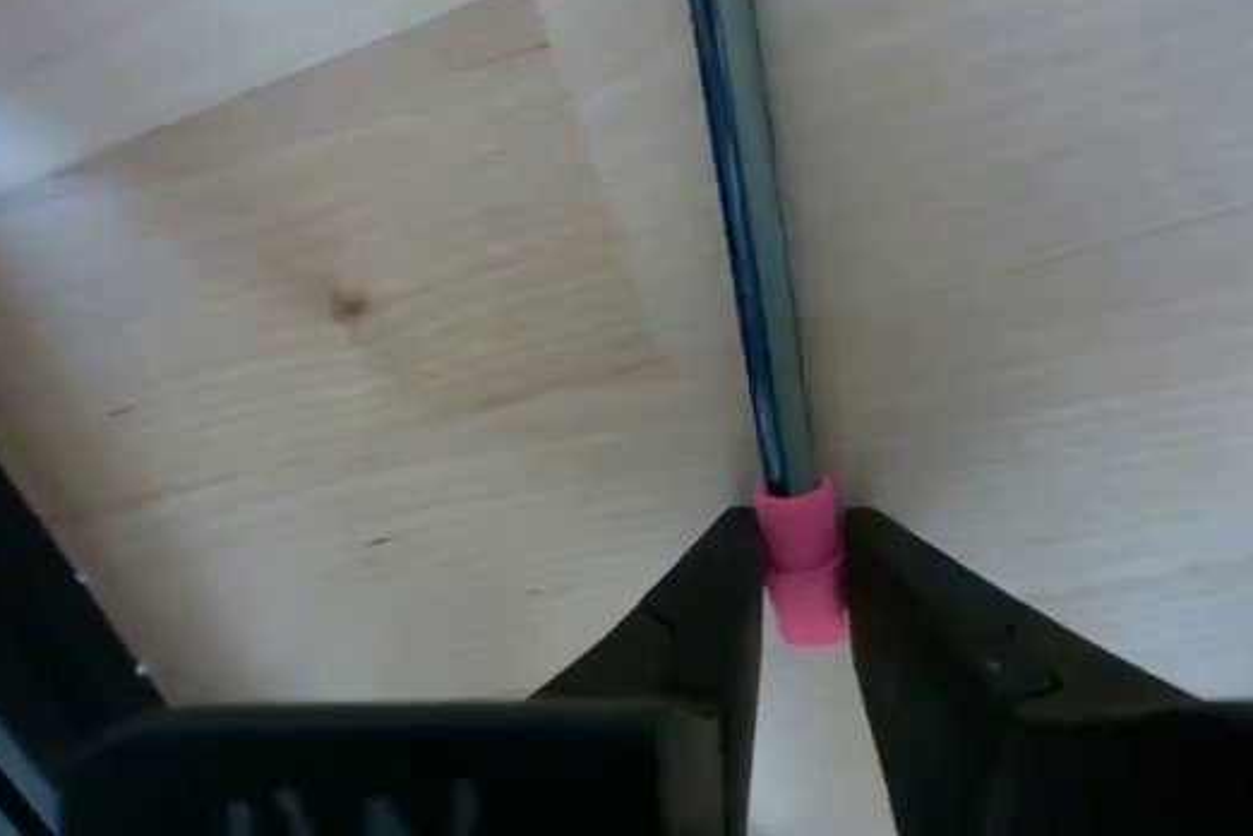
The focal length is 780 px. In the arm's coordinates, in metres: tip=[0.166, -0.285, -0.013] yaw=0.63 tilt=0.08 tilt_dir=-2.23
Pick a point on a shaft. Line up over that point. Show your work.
Shaft: at (764, 332)
Going straight down, the gripper lands at: (796, 546)
Offset right in the image ≈ -0.005 m
Offset up in the image ≈ 0.034 m
Image right, in the arm's axes = (cos(yaw), sin(yaw)) = (cos(0.63), sin(0.63)) = (0.808, 0.589)
Image up, in the arm's axes = (-sin(yaw), cos(yaw)) = (-0.589, 0.808)
Move = offset right · image right + offset up · image up = -0.005 · (0.808, 0.589) + 0.034 · (-0.589, 0.808) = (-0.024, 0.025) m
New position = tip + move = (0.166, -0.285) + (-0.024, 0.025) = (0.142, -0.260) m
Distance to move = √((-0.024)² + 0.025²) = 0.035 m
Lined up already (within 0.02 m)? 0.035 ≥ 0.02, so no
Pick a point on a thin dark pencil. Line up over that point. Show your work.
Thin dark pencil: at (747, 239)
Going straight down, the gripper lands at: (796, 546)
Offset right in the image ≈ -0.007 m
Offset up in the image ≈ 0.043 m
Image right, in the arm's axes = (cos(yaw), sin(yaw)) = (cos(0.63), sin(0.63)) = (0.808, 0.589)
Image up, in the arm's axes = (-sin(yaw), cos(yaw)) = (-0.589, 0.808)
Move = offset right · image right + offset up · image up = -0.007 · (0.808, 0.589) + 0.043 · (-0.589, 0.808) = (-0.031, 0.031) m
New position = tip + move = (0.166, -0.285) + (-0.031, 0.031) = (0.135, -0.254) m
Distance to move = √((-0.031)² + 0.031²) = 0.044 m
Lined up already (within 0.02 m)? 0.044 ≥ 0.02, so no
